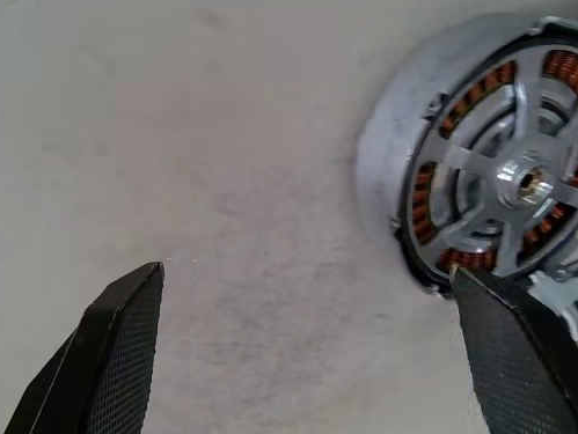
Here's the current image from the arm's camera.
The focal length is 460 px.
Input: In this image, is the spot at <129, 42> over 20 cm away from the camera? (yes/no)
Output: no
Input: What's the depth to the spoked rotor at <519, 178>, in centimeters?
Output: 15.5
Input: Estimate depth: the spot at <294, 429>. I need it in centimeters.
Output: 22.7
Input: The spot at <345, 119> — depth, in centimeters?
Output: 16.2
